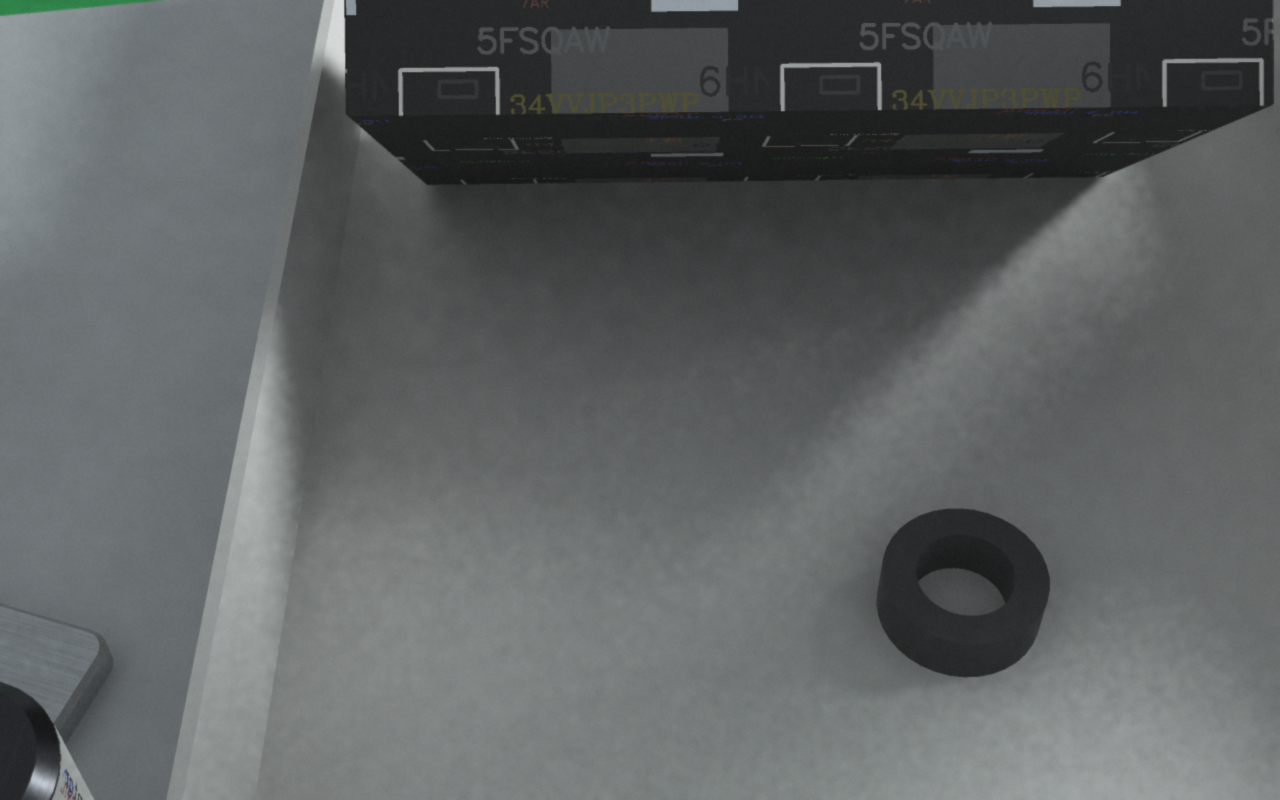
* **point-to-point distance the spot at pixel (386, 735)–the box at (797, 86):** 24 centimetres
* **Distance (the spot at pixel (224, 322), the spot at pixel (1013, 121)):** 31 centimetres
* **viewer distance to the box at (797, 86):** 51 centimetres
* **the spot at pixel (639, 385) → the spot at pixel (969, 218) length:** 16 centimetres
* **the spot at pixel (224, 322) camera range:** 65 centimetres
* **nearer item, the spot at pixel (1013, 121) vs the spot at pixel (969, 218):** the spot at pixel (1013, 121)
